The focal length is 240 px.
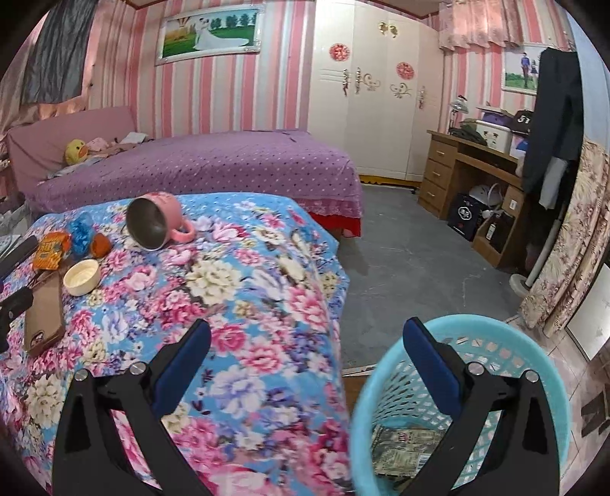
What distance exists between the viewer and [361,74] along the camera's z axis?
1.83m

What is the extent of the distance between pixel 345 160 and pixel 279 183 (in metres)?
0.31

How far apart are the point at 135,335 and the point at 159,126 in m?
3.14

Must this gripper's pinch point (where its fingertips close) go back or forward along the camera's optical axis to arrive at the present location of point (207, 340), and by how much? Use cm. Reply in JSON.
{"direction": "back", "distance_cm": 2.8}

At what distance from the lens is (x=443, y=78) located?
6.129 feet

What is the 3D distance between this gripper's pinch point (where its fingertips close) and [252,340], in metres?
0.08

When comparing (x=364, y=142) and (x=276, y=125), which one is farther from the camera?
(x=276, y=125)

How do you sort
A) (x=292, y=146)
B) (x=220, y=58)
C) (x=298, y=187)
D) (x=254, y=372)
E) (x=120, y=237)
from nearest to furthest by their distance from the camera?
1. (x=254, y=372)
2. (x=120, y=237)
3. (x=298, y=187)
4. (x=292, y=146)
5. (x=220, y=58)

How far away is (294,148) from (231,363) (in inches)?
41.39

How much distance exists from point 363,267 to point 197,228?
0.94 metres

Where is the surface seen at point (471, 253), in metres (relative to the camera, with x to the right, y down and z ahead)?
(1.154, 0.020, 1.345)

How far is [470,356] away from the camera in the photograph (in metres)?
0.21

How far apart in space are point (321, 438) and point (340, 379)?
2.43 inches

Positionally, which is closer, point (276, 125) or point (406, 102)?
point (406, 102)

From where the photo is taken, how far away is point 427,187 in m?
1.92

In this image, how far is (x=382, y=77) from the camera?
186.0 cm

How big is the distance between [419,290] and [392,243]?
0.44 m

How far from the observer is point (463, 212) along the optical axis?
1549 mm

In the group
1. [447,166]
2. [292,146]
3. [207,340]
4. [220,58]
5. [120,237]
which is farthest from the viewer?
[220,58]

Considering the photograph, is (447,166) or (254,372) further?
(447,166)

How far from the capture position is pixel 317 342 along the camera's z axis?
0.19 meters

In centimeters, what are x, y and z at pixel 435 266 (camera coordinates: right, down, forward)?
(74.3, 8.8, 119.2)

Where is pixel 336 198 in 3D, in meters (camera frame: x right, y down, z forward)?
(0.134, -0.226, 1.010)

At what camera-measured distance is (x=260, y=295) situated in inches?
8.60

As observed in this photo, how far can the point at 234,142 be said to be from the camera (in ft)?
4.20

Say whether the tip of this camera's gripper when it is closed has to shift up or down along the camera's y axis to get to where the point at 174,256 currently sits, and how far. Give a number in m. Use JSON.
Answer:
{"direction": "up", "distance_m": 0.028}

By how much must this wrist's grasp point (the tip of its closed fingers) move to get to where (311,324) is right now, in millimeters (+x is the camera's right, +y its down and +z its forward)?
(4, 30, 76)
